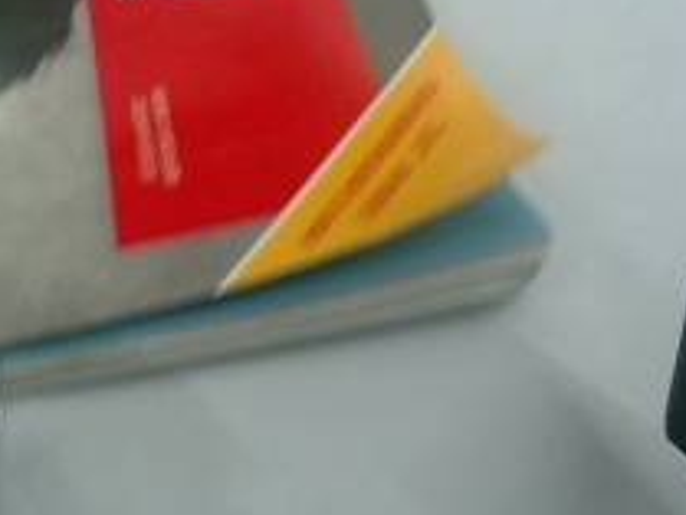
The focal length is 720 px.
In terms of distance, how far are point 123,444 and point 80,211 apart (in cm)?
4.0

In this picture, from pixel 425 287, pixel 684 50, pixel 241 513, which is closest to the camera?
pixel 241 513

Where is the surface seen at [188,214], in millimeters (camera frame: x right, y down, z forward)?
(-26, -7, 118)

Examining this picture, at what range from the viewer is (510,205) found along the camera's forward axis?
0.424 feet

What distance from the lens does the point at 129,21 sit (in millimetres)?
127

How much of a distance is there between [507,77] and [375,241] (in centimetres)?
4.7

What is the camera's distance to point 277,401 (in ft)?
0.351

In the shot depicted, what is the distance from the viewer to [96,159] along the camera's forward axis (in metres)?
0.121

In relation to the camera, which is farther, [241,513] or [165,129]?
[165,129]

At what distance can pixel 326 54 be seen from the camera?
13.8 cm

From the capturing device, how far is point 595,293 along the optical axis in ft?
0.406

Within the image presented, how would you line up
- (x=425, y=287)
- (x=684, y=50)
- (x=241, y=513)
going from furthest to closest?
(x=684, y=50)
(x=425, y=287)
(x=241, y=513)

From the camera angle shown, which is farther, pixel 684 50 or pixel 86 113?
pixel 684 50

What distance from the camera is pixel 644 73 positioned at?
148mm

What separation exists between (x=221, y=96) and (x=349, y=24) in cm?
3.1

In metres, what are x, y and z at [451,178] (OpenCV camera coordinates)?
(0.019, -0.014, 0.130)

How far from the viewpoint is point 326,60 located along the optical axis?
0.451 ft

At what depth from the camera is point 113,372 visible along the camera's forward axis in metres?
0.105

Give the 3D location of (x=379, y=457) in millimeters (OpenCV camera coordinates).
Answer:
(5, 29, 106)

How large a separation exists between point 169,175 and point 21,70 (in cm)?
3.1

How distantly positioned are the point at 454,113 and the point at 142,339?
7.1 centimetres

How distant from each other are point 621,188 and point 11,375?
10.9cm

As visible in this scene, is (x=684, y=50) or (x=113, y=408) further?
(x=684, y=50)
